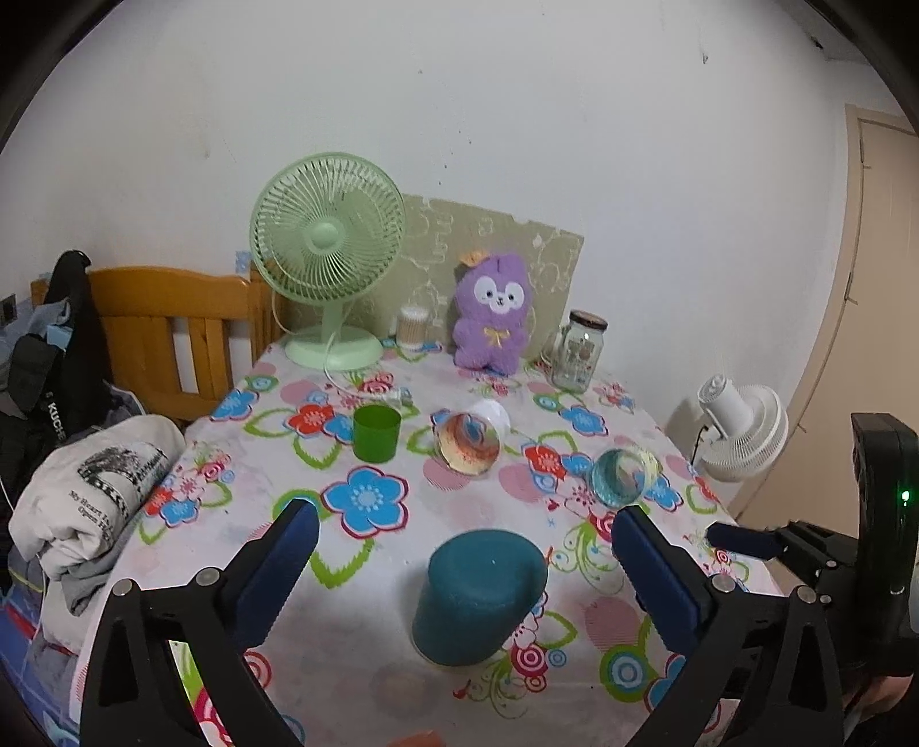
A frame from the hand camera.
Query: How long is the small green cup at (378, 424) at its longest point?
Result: 6.7 centimeters
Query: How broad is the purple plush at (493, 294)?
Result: 12.4 centimeters
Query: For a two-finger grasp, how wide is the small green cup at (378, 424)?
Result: 4.8 centimeters
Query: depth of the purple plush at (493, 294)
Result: 60.3 centimeters
